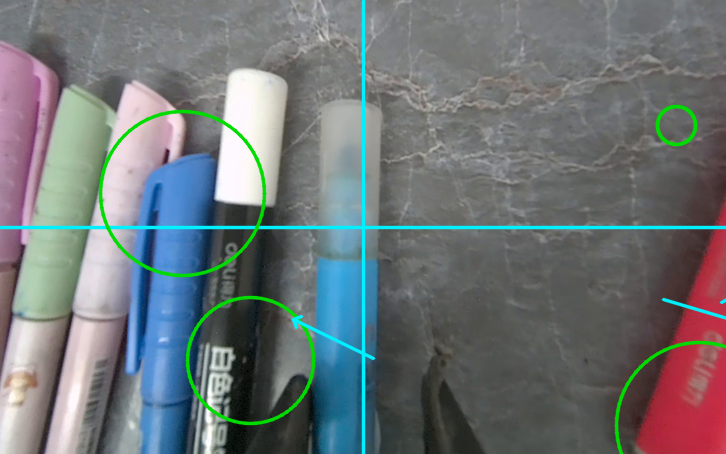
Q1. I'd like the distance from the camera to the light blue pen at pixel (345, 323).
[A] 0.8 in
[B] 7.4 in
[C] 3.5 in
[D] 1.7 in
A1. C

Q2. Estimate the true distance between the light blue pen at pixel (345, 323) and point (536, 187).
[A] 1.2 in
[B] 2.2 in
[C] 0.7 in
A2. B

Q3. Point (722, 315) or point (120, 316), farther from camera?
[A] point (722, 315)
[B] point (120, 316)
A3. B

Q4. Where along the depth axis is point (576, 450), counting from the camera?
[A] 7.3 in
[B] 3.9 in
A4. B

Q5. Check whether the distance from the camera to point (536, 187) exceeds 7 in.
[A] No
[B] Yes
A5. A

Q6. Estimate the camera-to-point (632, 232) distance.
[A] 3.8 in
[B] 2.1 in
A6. A

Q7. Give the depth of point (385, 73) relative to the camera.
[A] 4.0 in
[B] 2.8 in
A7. A

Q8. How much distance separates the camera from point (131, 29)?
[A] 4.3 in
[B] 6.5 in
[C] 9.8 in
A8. A

